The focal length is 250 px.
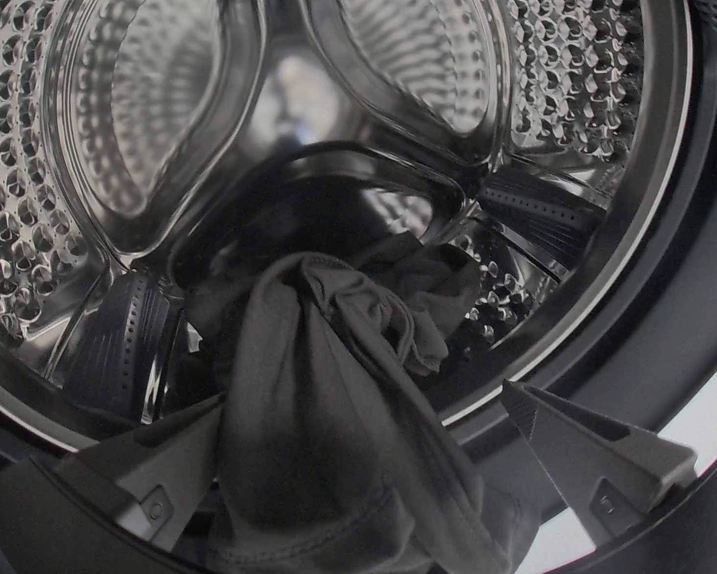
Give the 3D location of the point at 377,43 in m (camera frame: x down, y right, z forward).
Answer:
(-0.208, 0.013, 0.159)

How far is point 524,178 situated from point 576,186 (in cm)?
6.0

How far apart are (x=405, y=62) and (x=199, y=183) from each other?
0.728ft

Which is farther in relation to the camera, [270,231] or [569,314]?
[270,231]

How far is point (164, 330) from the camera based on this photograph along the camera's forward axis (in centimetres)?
23.3

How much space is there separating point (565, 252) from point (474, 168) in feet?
0.536

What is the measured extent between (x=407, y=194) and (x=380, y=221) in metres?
0.046

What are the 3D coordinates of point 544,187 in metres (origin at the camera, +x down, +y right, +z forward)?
(-0.097, 0.186, 0.203)

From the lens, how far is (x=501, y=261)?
0.274m

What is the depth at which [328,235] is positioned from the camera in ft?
0.956

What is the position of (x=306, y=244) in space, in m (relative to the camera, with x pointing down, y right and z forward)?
(-0.049, -0.061, 0.292)

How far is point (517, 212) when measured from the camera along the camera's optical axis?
226 mm

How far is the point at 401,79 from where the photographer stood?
0.188m

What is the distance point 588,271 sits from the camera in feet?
0.381

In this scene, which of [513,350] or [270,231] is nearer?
[513,350]

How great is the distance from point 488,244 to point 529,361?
20.6cm

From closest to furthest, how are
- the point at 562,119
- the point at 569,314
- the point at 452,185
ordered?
the point at 569,314 < the point at 562,119 < the point at 452,185

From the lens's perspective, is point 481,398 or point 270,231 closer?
point 481,398

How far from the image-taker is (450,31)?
0.572ft

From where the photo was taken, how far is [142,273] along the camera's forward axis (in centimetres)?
21.0

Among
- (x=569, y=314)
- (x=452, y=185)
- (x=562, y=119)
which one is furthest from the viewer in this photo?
(x=452, y=185)

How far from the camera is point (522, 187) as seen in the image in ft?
0.738

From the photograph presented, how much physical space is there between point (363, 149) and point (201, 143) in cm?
14.6
